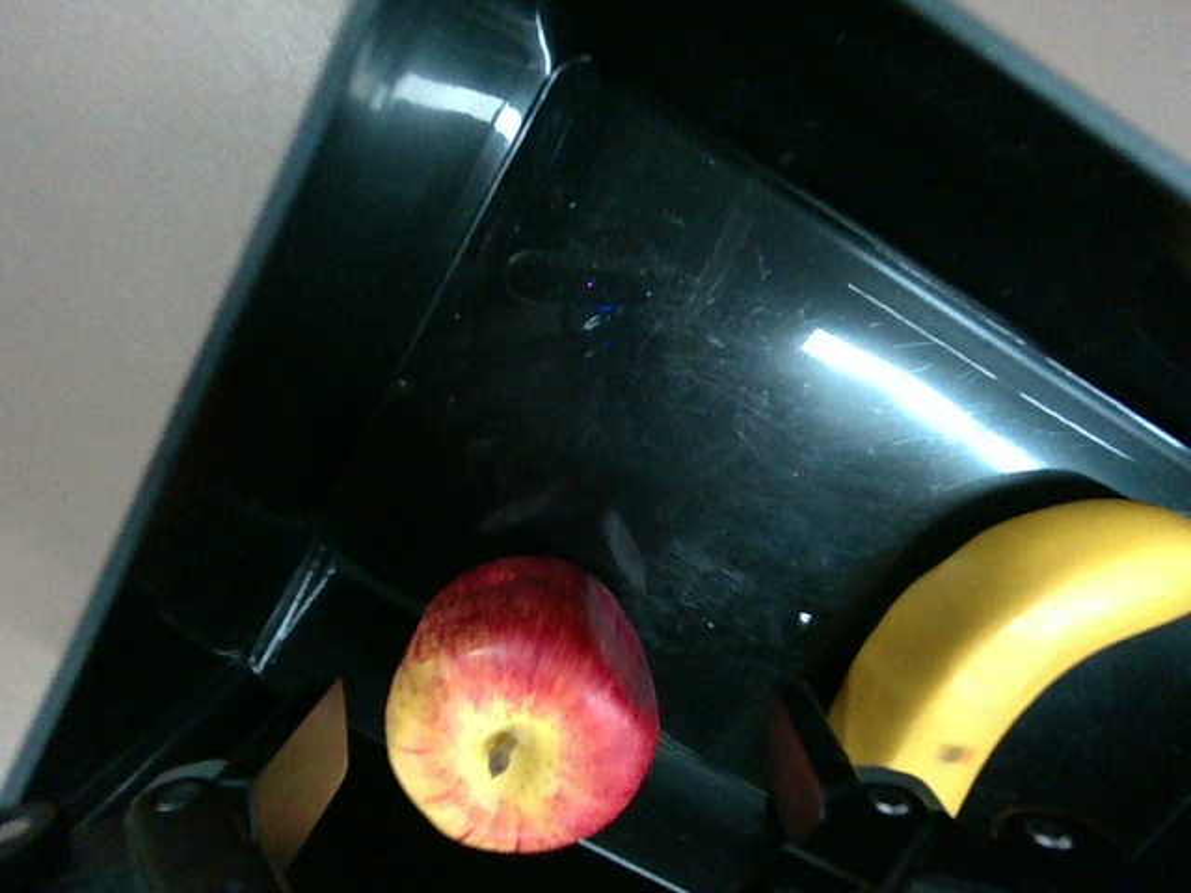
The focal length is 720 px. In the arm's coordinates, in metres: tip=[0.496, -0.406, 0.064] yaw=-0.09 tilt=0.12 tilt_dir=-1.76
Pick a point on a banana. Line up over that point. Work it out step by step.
Banana: at (1005, 642)
Where the gripper would land: (557, 717)
Gap right in the image ~ 0.118 m
Gap up in the image ~ 0.005 m
Image right, in the arm's axes = (cos(yaw), sin(yaw)) = (cos(-0.09), sin(-0.09)) = (0.996, -0.090)
Image up, in the arm's axes = (-sin(yaw), cos(yaw)) = (0.090, 0.996)
Move = gap right * image right + gap up * image up = 0.118 * (0.996, -0.090) + 0.005 * (0.090, 0.996) = (0.118, -0.006) m
Goal = tip + move = (0.496, -0.406) + (0.118, -0.006) = (0.614, -0.412) m
Distance to move = sqrt(0.118**2 + (-0.006)**2) = 0.118 m
Lined up before moving (within 0.02 m)? 0.118 >= 0.02, so no
